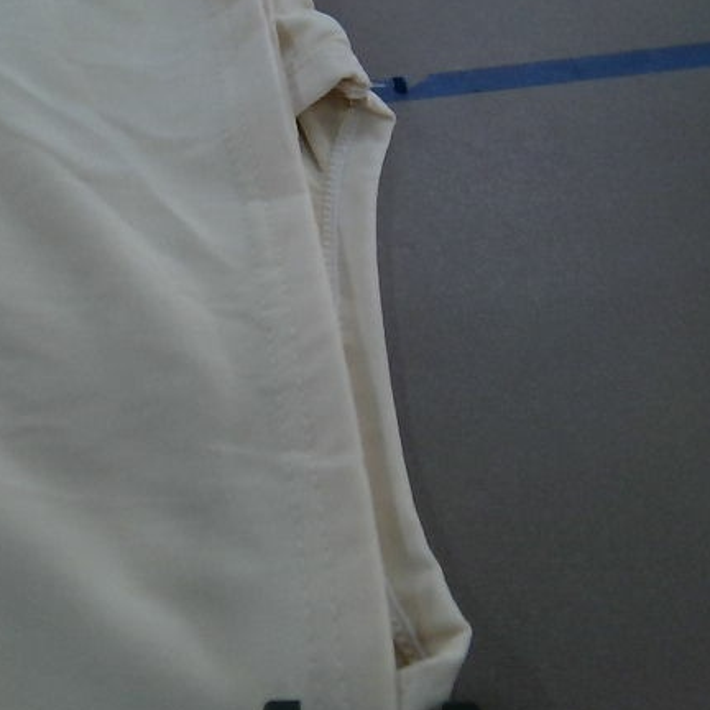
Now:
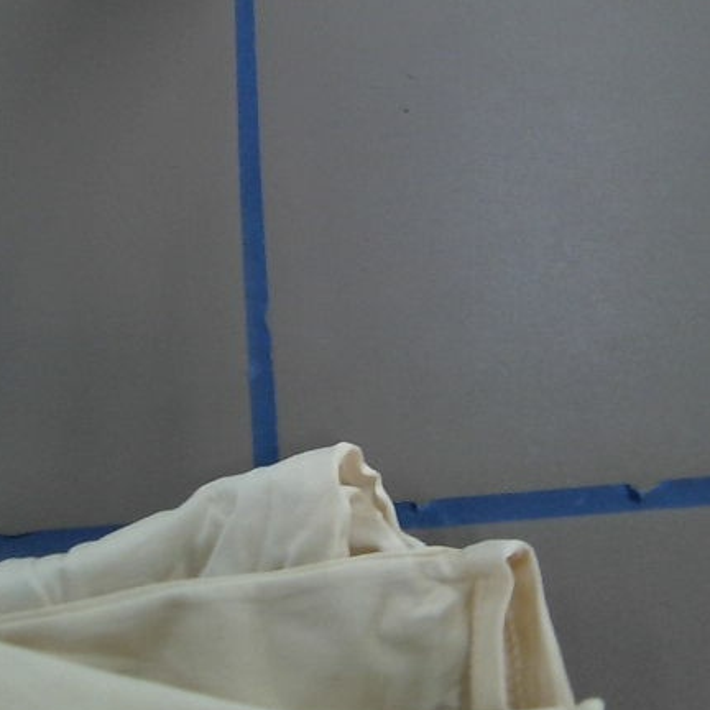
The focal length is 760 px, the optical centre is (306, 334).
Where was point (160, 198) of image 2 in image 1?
out of view
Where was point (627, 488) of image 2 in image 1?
[396, 80]
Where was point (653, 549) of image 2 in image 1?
[417, 128]
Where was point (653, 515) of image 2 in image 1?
[421, 100]
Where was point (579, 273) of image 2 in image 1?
out of view
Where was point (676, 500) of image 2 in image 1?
[446, 87]
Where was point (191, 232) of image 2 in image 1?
out of view
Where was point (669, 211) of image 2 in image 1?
out of view
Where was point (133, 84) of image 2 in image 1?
out of view
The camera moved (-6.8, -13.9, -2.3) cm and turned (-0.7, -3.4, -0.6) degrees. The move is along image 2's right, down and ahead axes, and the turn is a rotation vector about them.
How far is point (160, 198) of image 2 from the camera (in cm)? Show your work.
Match in image 1: out of view, so can't triangulate
Estimated depth ≈ 34.7 cm
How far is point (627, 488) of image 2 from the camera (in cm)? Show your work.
Match in image 1: (396, 80)
Lens distortion: small
Without the rotation = (396, 80) rotated by (0.7, 3.4, 0.6) degrees = (445, 69)
Shift in y = 69 - 488 = -419 px
Pixels from centre = 69 - 334 = -265 px
Depth = (focal length × move down - pixels from centre × move ahead) / shift = (760 × (-13.9) - (-265) × (-2.3)) / (-419) = (-10564 - 609.5) / (-419) = -11173.5 / (-419) = 26.7 cm
